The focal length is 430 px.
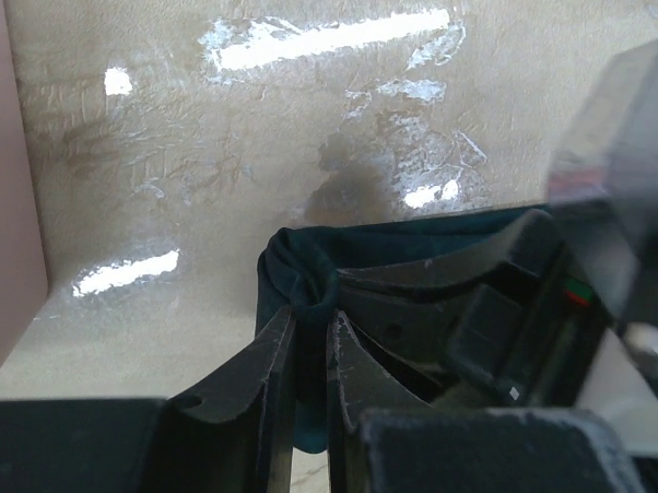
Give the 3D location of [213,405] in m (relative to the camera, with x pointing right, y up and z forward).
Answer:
(-0.019, -0.026, 0.069)

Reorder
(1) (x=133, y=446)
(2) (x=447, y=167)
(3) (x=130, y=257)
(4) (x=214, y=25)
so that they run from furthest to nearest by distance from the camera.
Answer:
1. (2) (x=447, y=167)
2. (3) (x=130, y=257)
3. (4) (x=214, y=25)
4. (1) (x=133, y=446)

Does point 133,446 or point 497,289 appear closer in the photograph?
point 133,446

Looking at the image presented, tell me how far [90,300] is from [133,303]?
1.9 centimetres

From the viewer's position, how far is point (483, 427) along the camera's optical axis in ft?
0.106

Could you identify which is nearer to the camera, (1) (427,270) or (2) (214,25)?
(1) (427,270)

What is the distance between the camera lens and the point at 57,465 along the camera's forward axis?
0.031 meters

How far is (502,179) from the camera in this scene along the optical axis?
226mm

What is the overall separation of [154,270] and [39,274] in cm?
4.6

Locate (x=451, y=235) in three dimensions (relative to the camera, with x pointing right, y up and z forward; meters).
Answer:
(0.066, 0.006, 0.228)

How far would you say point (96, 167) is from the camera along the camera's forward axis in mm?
182

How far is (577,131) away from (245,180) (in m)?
0.156

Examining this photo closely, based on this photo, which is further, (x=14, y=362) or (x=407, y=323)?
(x=14, y=362)

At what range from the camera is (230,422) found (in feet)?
0.211

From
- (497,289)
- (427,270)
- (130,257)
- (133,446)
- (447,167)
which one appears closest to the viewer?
(133,446)

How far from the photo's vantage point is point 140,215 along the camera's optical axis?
19.2 cm

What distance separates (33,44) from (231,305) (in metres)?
0.135

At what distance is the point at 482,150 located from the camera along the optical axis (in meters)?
0.218

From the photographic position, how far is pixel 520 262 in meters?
0.105

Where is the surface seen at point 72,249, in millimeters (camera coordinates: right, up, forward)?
(-114, -1, 190)

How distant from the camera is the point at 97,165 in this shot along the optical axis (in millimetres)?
182

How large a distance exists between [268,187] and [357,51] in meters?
0.073

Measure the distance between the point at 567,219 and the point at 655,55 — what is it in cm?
3.0
